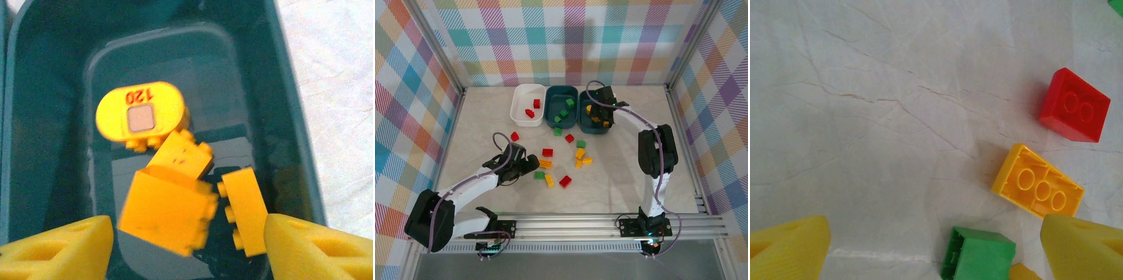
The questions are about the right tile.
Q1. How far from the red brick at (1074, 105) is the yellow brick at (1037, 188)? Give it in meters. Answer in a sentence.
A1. The red brick at (1074, 105) lies at a distance from the yellow brick at (1037, 188) of about 0.058 meters.

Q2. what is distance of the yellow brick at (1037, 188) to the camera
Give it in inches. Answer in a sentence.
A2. From where the picture was taken, the yellow brick at (1037, 188) is about 5.5 inches away.

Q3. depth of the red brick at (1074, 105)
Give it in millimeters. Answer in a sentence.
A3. Measured from the camera, the red brick at (1074, 105) is 144 millimeters away.

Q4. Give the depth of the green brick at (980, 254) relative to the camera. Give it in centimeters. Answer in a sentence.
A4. The z-distance from the camera to the green brick at (980, 254) is 13.0 centimeters.

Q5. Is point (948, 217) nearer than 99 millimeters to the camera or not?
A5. no

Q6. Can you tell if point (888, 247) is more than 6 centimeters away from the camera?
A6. yes

